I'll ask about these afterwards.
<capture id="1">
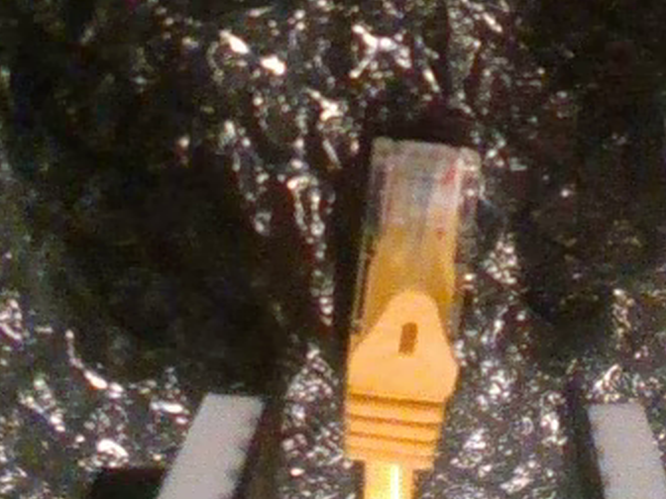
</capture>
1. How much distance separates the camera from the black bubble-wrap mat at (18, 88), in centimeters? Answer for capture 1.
The estimated depth of the black bubble-wrap mat at (18, 88) from the camera is 12.5 centimeters.
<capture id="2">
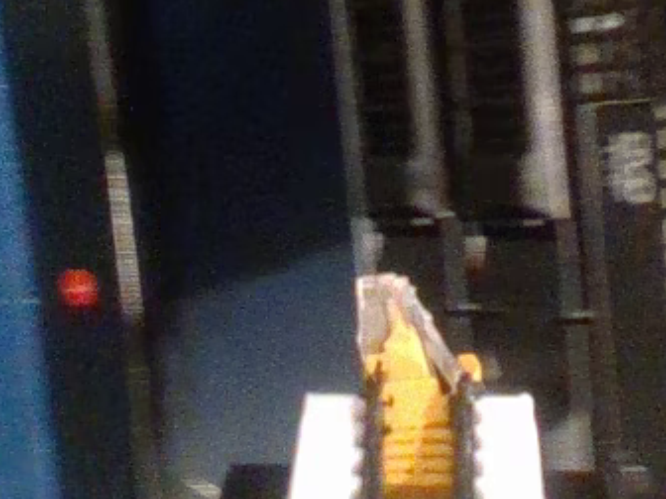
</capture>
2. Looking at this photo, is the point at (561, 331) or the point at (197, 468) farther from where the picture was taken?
Of the point at (561, 331) and the point at (197, 468), the more remote from the camera is the point at (197, 468).
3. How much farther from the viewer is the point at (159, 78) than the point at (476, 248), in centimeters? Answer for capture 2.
How much farther the point at (159, 78) is than the point at (476, 248) from the camera: 8.4 centimeters.
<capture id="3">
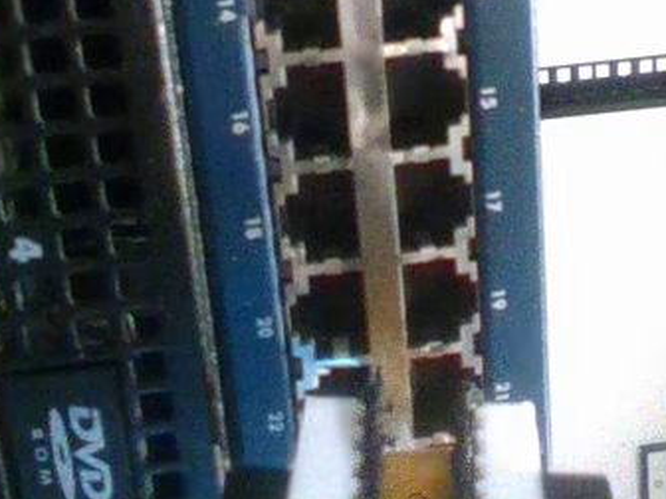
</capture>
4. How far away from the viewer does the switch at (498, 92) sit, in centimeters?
The picture puts the switch at (498, 92) at a depth of 15.0 centimeters.
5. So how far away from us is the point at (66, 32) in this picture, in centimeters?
From the look of it, the point at (66, 32) is 13.3 centimeters from the camera.
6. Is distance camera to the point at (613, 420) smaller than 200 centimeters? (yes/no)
no
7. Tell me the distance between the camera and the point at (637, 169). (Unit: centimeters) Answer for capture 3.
Along the camera's viewing axis, the point at (637, 169) is 278.4 centimeters out.
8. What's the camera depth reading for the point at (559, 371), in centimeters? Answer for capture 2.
From the look of it, the point at (559, 371) is 24.2 centimeters from the camera.
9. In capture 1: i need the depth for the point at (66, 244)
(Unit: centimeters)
From the lens, the point at (66, 244) is about 13.6 centimeters away.
